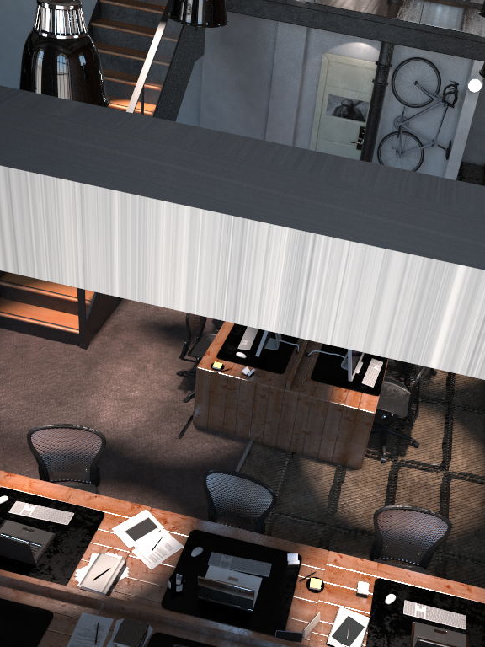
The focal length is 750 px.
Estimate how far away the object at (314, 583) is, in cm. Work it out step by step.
Edge pixels: (308, 574), (321, 591)
Actual size: about 14.9 cm
Size in the image = sqrt((321 - 308)^2 + (591 - 574)^2) = 21 px
Depth = focal length * actual size / size in the image = 750 * 14.9 / 21 = 532.1 cm
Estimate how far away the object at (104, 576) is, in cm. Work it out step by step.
Edge pixels: (110, 554), (94, 591)
Actual size: about 27.6 cm
Size in the image = sqrt((110 - 94)^2 + (591 - 554)^2) = 40 px
Depth = focal length * actual size / size in the image = 750 * 27.6 / 40 = 517.5 cm
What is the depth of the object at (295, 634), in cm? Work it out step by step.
Edge pixels: (275, 636), (320, 616)
Actual size: about 32.3 cm
Size in the image = sqrt((320 - 275)^2 + (636 - 616)^2) = 49 px
Depth = focal length * actual size / size in the image = 750 * 32.3 / 49 = 494.4 cm
